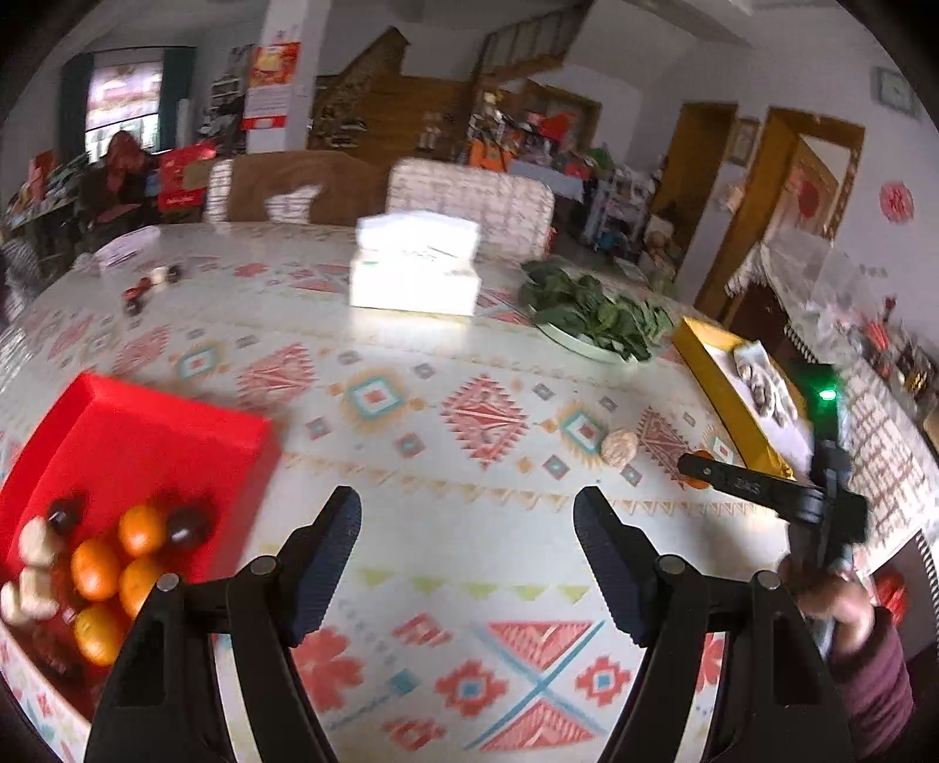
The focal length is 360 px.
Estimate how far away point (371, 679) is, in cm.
13.6
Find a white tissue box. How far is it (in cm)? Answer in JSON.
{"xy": [382, 284], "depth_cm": 36.5}
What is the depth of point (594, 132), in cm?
347.0
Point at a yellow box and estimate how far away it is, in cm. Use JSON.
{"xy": [692, 335], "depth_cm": 44.5}
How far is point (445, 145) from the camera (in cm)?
271.0
